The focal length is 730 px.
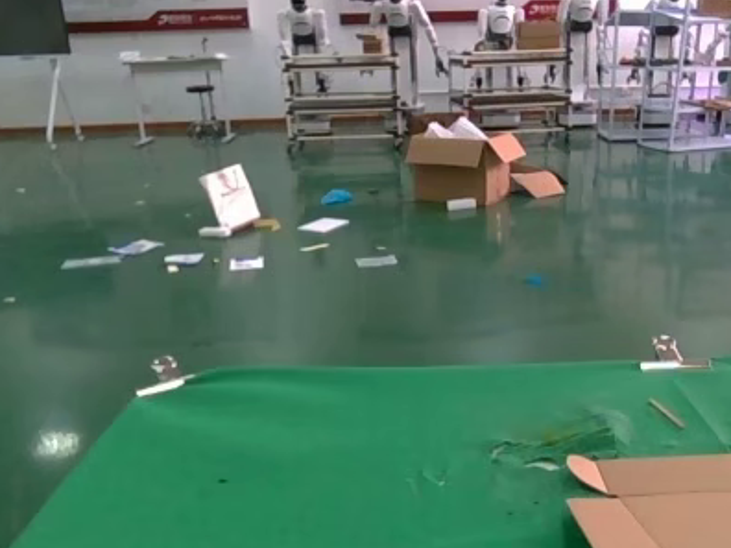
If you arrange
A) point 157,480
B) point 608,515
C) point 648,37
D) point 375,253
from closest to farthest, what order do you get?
point 608,515 < point 157,480 < point 375,253 < point 648,37

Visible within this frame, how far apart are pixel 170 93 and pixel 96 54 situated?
61.9cm

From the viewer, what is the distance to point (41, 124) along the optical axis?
6.41m

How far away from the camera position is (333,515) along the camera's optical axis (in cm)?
58.3

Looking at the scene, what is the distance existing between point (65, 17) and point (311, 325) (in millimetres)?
4300

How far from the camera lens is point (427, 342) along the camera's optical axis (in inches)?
102.53

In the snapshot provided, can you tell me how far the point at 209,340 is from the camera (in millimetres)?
2763

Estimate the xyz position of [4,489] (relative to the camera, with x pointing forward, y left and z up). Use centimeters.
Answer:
(185.4, 87.5, -52.8)

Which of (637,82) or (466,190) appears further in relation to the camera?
(637,82)

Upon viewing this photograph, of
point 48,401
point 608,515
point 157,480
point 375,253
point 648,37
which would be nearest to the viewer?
point 608,515

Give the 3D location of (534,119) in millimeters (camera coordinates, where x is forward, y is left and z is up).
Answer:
(5805, -1376, 1262)

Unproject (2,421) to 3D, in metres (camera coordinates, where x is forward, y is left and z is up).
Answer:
(2.207, 1.045, -0.429)

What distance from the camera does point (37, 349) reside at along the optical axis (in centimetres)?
269.0

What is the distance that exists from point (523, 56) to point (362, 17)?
51.85 inches

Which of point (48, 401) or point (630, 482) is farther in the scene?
point (48, 401)

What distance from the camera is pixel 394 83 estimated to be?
5698mm

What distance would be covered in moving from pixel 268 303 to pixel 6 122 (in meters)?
4.42

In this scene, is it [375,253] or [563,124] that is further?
[563,124]

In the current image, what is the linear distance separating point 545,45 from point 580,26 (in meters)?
0.32

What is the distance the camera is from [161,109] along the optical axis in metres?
6.27

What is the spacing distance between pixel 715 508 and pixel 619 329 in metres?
2.14

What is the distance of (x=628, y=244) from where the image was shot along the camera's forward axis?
3.41 metres

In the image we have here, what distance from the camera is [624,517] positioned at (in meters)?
0.49
